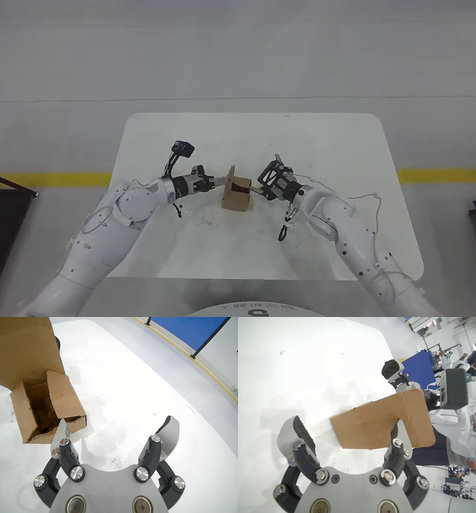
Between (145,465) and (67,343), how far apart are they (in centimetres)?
43.1

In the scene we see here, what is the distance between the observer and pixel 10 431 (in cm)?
18.1

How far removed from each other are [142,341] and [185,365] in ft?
3.305

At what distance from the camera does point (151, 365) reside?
1447mm

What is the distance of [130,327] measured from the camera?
185.5cm

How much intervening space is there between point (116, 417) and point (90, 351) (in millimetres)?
266

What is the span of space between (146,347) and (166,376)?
76.4 centimetres

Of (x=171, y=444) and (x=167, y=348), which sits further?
(x=167, y=348)

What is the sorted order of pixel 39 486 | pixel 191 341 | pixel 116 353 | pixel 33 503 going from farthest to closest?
pixel 191 341
pixel 116 353
pixel 33 503
pixel 39 486

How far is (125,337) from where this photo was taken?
5.445 ft

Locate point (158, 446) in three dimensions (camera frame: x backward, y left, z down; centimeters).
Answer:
(-7.0, -3.7, 2.6)

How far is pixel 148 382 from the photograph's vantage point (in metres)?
0.299

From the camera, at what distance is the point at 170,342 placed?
6.202 ft

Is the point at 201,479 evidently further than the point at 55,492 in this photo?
Yes

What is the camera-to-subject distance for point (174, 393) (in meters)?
0.300

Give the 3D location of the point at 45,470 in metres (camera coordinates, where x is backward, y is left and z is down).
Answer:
(-0.074, 0.055, 0.047)

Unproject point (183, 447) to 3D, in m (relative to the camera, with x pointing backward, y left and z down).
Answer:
(-0.226, -0.194, 0.089)

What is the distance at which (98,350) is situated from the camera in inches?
12.77

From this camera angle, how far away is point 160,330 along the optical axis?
1.979m

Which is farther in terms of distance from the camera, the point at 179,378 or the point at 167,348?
the point at 167,348

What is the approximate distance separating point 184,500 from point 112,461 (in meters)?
0.185

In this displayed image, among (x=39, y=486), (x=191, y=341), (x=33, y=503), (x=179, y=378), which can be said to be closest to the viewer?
(x=39, y=486)

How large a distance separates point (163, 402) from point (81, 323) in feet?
1.627
